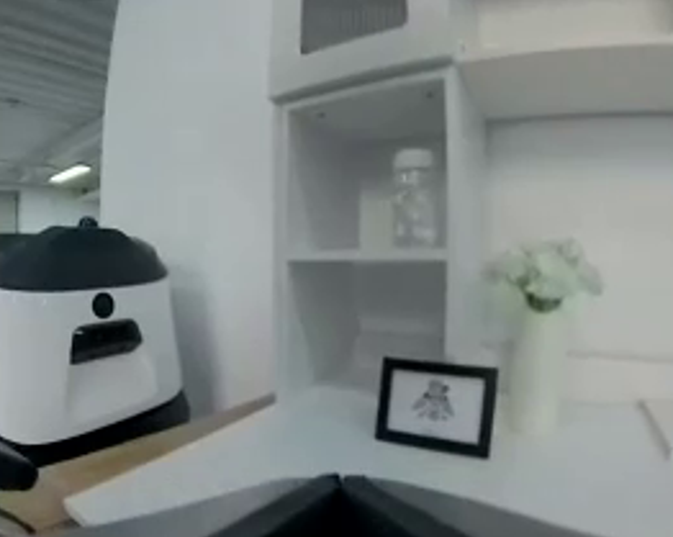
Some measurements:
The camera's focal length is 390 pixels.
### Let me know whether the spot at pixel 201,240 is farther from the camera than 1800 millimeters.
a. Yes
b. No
b

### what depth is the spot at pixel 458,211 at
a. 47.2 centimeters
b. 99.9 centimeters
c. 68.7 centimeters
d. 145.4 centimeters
a

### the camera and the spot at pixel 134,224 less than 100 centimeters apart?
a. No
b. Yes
a

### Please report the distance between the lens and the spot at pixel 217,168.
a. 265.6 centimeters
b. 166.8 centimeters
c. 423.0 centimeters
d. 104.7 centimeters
d

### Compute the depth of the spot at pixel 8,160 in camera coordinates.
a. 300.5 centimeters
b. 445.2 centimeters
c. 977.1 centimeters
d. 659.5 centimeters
b

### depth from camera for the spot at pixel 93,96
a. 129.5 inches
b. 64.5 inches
a

